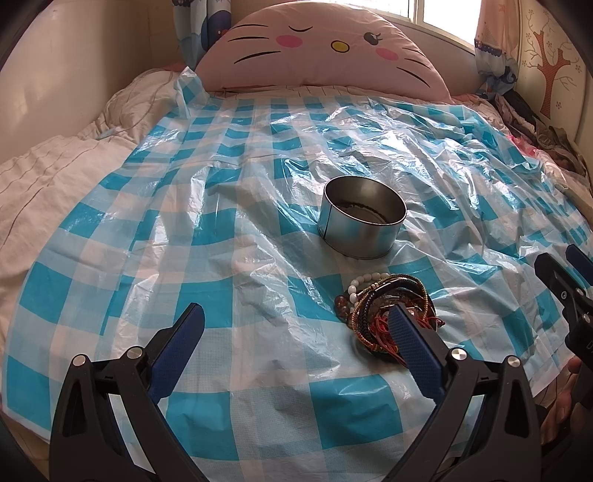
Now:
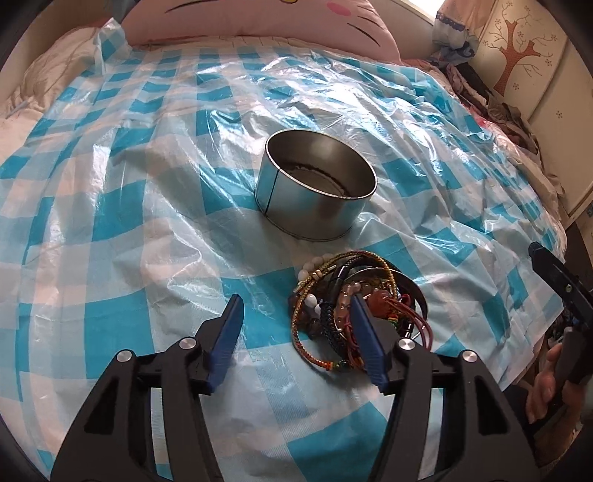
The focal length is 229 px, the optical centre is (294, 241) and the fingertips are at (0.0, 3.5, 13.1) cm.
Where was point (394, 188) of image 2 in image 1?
[431, 221]
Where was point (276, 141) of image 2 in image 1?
[332, 186]
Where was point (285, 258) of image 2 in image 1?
[335, 269]
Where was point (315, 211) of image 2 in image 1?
[358, 235]
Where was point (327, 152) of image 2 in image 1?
[373, 193]
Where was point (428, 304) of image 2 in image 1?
[447, 312]
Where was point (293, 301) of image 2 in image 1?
[338, 300]
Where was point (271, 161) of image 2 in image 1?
[328, 200]
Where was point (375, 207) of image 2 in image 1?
[411, 236]
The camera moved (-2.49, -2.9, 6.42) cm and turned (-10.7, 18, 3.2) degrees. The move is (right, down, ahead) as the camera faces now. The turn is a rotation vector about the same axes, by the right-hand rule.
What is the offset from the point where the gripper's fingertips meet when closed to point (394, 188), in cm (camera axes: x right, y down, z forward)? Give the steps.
Same point in image 1: (431, 221)
Lens distortion: too large to triangulate
Estimated depth ≈ 25.2 cm
Right of the camera ≈ 12.0 cm
Down from the camera ≈ -6.4 cm
From the fingertips = (right, down, depth) - fingertips = (12.0, -6.4, 25.2) - (0.0, 3.5, 13.1) = (12.0, -9.9, 12.1) cm
Between the fingers? no
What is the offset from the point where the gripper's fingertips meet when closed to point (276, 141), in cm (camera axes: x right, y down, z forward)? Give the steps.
Same point in image 1: (332, 186)
Lens distortion: too large to triangulate
Estimated depth ≈ 18.6 cm
Right of the camera ≈ -1.6 cm
Down from the camera ≈ -8.7 cm
From the fingertips = (right, down, depth) - fingertips = (-1.6, -8.7, 18.6) - (0.0, 3.5, 13.1) = (-1.6, -12.2, 5.5) cm
Between the fingers? no
